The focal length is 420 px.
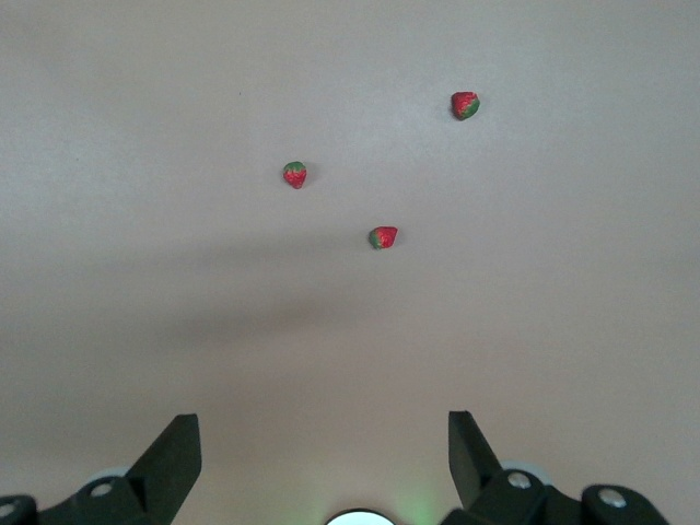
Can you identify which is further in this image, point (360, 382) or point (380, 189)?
point (360, 382)

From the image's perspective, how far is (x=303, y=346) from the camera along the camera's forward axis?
643 millimetres

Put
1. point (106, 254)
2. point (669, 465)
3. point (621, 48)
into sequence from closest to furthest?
point (621, 48), point (106, 254), point (669, 465)

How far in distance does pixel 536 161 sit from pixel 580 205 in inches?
3.53

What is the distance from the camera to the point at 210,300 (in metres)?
0.630

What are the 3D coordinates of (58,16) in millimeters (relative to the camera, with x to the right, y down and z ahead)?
(-381, -320, 544)

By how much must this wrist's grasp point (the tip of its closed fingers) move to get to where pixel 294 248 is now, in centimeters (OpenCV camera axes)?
(-7.3, -8.2, 44.9)

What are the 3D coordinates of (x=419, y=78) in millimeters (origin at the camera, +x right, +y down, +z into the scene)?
(88, -246, 558)

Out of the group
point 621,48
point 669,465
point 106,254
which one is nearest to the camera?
point 621,48

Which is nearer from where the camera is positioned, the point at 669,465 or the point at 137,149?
the point at 137,149

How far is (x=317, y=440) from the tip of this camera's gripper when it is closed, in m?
0.560

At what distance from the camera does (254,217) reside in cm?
60.3

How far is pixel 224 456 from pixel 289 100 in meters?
0.562

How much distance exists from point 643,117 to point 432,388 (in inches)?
18.96

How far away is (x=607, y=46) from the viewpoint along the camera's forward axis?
544mm

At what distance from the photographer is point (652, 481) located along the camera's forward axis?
0.686 metres

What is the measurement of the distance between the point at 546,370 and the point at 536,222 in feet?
0.757

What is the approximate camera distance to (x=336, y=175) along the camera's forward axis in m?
0.590

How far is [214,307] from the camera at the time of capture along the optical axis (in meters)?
0.632

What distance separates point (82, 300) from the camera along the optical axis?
0.630 metres

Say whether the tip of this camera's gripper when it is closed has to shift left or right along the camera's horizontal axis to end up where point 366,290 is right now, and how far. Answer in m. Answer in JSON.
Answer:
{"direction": "right", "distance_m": 0.032}

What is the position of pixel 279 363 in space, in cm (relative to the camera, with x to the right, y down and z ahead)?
(-11.3, 15.3, 65.0)

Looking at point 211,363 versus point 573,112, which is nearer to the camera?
point 573,112

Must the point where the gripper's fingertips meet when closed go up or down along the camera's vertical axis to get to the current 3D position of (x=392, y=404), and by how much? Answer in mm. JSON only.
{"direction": "down", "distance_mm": 159}

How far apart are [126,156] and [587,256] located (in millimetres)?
668

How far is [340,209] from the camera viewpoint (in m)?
0.600

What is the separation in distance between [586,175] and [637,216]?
3.76 inches
